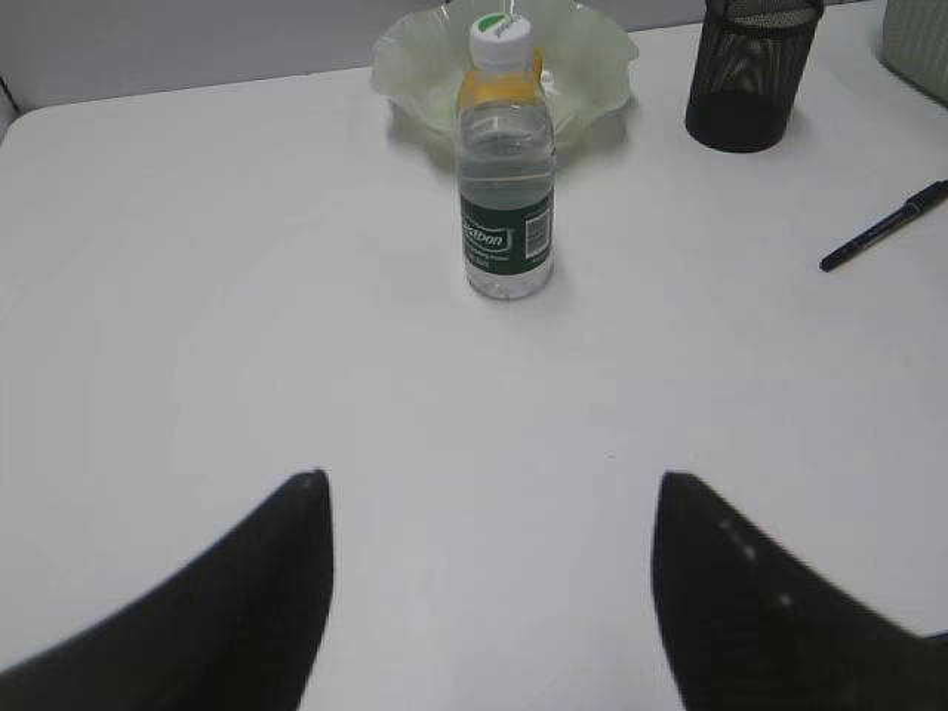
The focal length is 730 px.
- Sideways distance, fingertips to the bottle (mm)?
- 13 millimeters right.
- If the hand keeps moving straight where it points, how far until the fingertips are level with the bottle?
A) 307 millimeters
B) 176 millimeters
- A
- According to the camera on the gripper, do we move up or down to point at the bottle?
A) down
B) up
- B
